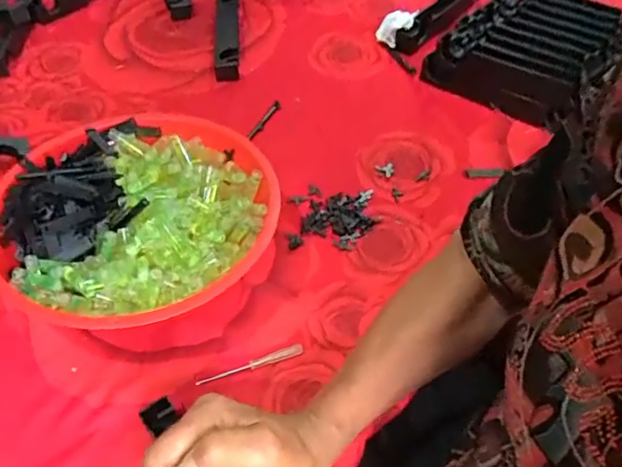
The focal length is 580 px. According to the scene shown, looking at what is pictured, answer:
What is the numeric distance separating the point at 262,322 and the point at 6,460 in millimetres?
223

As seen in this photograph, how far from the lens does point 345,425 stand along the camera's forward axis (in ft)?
1.135

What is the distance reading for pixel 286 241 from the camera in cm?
56.2

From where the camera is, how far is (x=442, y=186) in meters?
0.617

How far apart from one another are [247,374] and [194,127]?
0.840 feet

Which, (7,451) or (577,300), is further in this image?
(7,451)

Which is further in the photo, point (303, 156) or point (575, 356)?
point (303, 156)

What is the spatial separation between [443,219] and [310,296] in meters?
0.162

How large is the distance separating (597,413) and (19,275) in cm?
40.5

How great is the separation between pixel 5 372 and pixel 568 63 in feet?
2.271

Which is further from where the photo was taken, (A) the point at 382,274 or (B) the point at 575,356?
(A) the point at 382,274

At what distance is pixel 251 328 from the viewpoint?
48.3 centimetres

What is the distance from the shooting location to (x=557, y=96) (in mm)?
712

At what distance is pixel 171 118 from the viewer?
577 mm

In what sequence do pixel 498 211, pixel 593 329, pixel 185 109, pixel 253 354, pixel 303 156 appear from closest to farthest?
pixel 593 329
pixel 498 211
pixel 253 354
pixel 303 156
pixel 185 109

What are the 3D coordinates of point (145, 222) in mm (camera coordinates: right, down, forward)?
(-141, -9, 482)

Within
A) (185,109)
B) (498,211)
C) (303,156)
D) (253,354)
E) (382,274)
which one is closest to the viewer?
(498,211)

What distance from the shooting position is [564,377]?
0.277m

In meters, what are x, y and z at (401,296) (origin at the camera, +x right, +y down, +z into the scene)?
(0.064, 0.046, 0.413)

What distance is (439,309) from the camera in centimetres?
39.3

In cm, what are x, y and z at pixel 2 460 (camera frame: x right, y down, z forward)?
(-23.0, 16.9, 40.1)

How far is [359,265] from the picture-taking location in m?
0.549

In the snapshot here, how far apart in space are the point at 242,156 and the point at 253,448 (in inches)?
12.43
